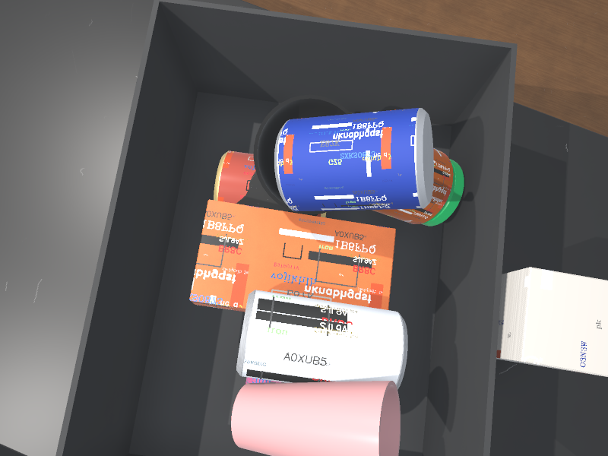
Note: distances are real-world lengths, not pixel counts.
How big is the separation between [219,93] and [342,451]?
1.333 feet

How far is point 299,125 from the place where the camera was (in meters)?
0.391

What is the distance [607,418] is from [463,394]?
8.70 inches

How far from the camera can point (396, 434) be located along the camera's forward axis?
0.383 metres

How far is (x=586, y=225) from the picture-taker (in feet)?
1.868

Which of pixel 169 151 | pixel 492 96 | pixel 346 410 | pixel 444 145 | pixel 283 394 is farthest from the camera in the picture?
pixel 444 145

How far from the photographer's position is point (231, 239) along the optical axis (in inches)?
17.40

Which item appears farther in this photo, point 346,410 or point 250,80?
point 250,80

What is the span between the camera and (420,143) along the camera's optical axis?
35.2cm

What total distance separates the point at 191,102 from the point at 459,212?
1.013 ft

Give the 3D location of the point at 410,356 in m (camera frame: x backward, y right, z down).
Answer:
(-0.538, 0.111, 0.133)

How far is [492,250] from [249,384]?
214mm

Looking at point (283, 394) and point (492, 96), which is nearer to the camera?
point (283, 394)

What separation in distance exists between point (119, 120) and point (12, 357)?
10.89 inches

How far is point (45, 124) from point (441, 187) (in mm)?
440

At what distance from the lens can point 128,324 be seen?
46.3 cm

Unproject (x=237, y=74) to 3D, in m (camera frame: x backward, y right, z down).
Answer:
(-0.536, -0.069, -0.158)

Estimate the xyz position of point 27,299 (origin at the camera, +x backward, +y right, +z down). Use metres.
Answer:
(-0.547, -0.292, 0.076)

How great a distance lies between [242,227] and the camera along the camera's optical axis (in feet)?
1.461

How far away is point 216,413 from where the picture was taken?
0.525 meters

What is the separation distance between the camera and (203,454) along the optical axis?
51.8 cm

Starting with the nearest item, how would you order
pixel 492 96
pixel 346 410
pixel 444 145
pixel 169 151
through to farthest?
pixel 346 410
pixel 492 96
pixel 169 151
pixel 444 145
